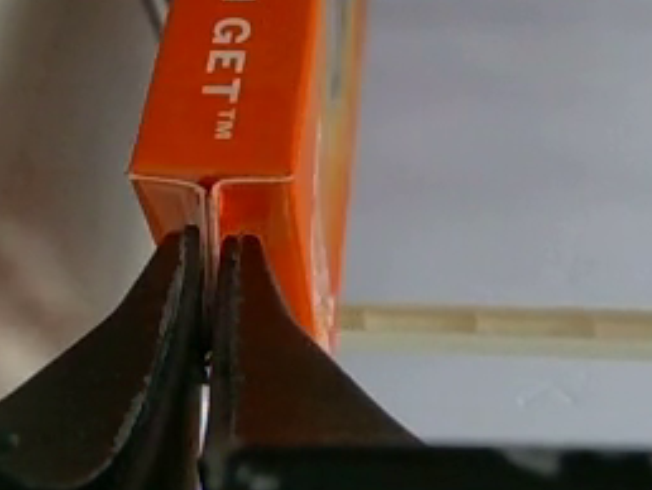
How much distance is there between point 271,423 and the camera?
3.18 inches

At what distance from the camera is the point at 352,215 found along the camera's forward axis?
0.545 meters

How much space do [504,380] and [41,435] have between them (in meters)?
0.474

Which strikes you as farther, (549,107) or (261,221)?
(549,107)

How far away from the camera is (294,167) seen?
142 millimetres

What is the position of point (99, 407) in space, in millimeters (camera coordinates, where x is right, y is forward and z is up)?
(-19, 83, -13)

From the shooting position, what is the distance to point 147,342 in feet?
0.324

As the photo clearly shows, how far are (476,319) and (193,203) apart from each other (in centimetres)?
20.7

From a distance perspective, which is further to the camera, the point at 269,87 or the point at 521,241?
the point at 521,241

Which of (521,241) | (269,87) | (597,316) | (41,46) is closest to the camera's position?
(269,87)

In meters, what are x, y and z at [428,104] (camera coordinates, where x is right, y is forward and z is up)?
(0.056, 0.547, 0.078)

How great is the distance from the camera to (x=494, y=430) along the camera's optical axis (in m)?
0.532

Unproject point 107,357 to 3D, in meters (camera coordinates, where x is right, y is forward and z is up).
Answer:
(-0.021, 0.095, -0.010)

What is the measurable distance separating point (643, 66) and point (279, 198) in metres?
0.439

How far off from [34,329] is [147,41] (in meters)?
0.099

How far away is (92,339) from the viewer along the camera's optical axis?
0.100 meters

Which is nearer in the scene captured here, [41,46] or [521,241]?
[41,46]

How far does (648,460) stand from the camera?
0.034 meters

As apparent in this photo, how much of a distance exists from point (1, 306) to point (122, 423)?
4.41 inches

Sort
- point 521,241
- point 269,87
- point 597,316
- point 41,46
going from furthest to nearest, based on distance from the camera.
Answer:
point 521,241 > point 597,316 > point 41,46 > point 269,87

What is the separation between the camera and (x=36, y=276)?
19.7cm

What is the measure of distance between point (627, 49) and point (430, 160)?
0.397 feet

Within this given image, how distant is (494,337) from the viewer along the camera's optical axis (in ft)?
1.094
